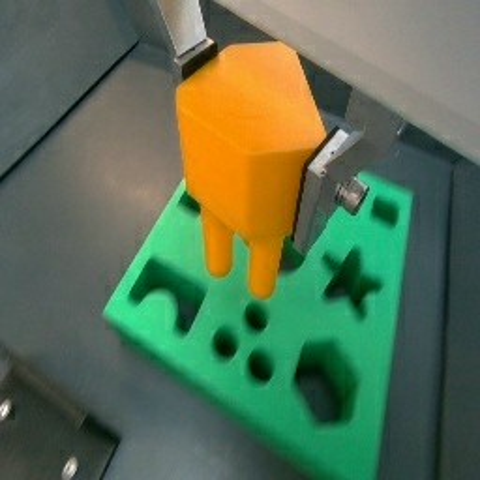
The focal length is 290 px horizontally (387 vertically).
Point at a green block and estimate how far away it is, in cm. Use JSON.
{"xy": [306, 368], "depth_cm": 27.8}
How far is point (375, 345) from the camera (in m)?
0.24
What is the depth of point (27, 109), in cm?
40.3
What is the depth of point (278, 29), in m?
0.08
